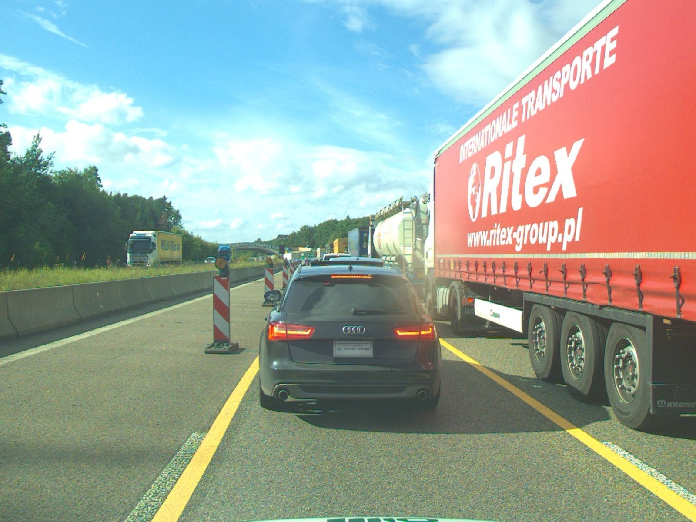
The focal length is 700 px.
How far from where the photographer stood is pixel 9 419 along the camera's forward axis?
21.9ft

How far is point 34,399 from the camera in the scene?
298 inches

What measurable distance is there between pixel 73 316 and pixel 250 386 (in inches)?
371

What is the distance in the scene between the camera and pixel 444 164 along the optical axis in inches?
635

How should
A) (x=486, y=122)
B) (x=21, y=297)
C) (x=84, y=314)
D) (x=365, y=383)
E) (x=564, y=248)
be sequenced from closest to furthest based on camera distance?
(x=365, y=383) → (x=564, y=248) → (x=486, y=122) → (x=21, y=297) → (x=84, y=314)

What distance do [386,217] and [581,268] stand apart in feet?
88.2

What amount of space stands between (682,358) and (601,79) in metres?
2.86

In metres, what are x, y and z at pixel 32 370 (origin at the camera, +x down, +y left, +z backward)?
(1.41, 4.23, -9.44)

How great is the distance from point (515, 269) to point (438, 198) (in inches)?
280

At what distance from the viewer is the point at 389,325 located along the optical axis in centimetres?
642

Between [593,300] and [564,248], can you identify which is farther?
[564,248]

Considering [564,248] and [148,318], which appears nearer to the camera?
[564,248]

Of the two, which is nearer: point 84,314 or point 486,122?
point 486,122

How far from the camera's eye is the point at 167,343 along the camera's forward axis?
1257cm

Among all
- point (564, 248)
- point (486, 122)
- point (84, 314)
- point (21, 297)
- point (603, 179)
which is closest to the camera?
point (603, 179)

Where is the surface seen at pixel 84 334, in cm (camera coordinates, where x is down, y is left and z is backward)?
(138, 523, -1390)

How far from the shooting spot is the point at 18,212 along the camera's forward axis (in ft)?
208

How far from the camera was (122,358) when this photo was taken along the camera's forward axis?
35.1ft

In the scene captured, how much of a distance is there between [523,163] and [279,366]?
200 inches

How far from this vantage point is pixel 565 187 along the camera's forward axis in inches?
318

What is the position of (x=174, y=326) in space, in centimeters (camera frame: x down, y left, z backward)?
(140, 386, -1565)

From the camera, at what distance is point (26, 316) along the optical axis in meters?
14.1

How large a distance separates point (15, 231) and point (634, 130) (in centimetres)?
6486
